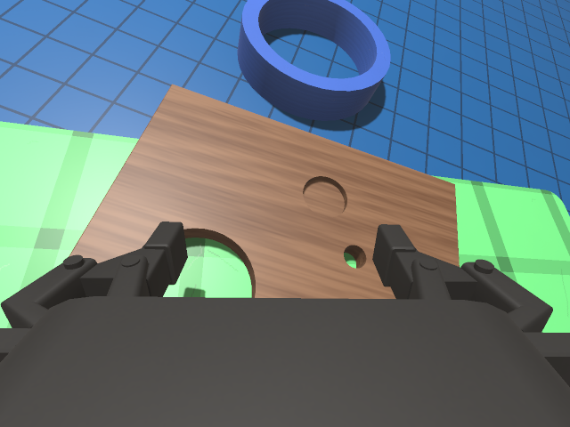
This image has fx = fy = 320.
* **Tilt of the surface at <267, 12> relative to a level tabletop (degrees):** 90°
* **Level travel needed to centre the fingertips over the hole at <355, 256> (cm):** 4.2 cm
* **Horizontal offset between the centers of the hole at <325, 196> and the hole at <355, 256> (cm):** 3.3 cm
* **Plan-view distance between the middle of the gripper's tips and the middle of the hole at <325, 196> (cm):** 4.7 cm
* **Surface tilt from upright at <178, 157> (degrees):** 90°
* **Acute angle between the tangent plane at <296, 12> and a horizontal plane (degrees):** 90°
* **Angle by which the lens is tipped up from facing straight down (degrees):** 30°
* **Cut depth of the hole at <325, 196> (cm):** 0.4 cm
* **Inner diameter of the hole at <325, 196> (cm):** 2.3 cm
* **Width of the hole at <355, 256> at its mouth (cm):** 1.1 cm
